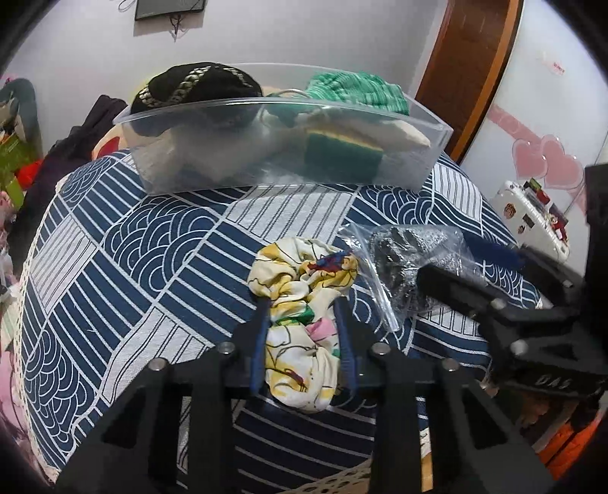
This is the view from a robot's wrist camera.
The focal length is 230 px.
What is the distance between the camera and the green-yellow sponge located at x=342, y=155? It's roughly 6.6 inches from the lens.
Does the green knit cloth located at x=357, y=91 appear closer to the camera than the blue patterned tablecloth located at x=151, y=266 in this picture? nope
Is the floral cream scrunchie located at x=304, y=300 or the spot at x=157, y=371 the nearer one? The spot at x=157, y=371 is in front.
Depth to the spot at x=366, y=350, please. About 3.1 inches.
